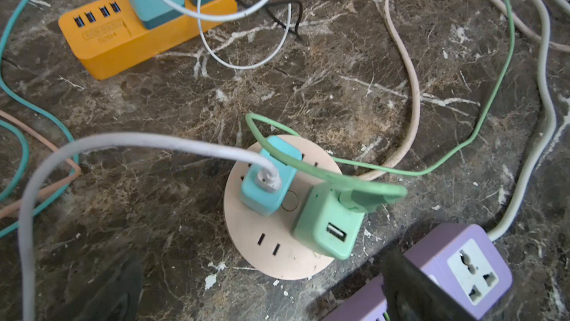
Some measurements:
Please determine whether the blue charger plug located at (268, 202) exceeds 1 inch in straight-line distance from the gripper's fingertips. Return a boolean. true
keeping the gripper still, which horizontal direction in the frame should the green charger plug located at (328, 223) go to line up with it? left
